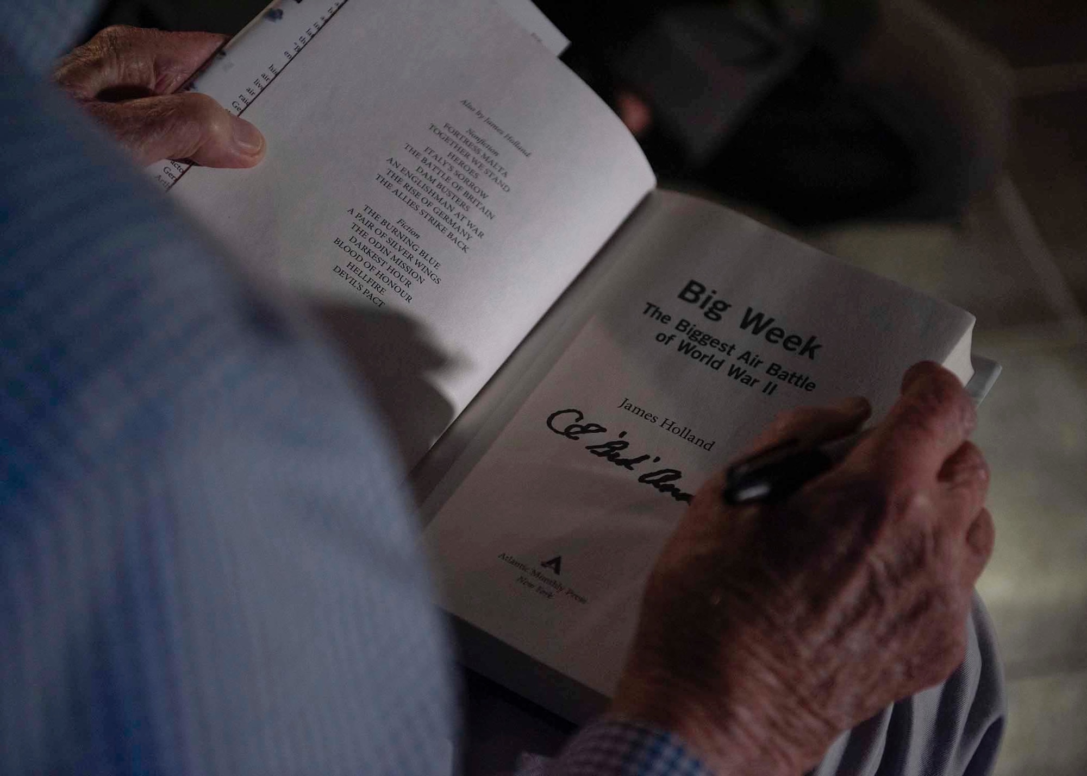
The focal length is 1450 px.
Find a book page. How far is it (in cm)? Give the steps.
Pixel: (658, 418)
Opposite edges: (458, 614), (828, 258)
Size in the image = sqrt((828 - 458)^2 + (614 - 258)^2) = 513 px
Real size: about 21.5 cm
Distance from the camera = focal length * real size / size in the image = 1450 * 21.5 / 513 = 60.8 cm
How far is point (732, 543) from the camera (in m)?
0.513
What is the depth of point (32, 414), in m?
0.338
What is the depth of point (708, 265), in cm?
64.1
